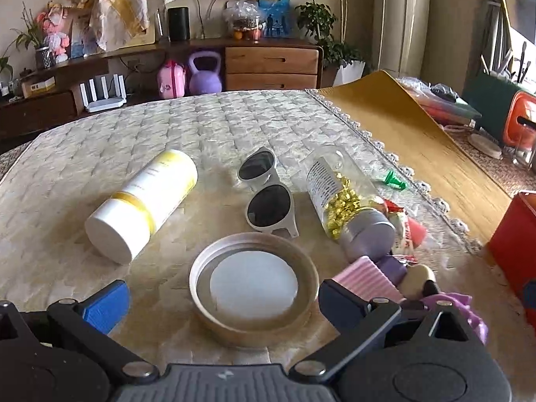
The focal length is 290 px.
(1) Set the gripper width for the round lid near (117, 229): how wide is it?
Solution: about 1.7 in
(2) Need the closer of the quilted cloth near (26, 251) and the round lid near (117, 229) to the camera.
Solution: the round lid
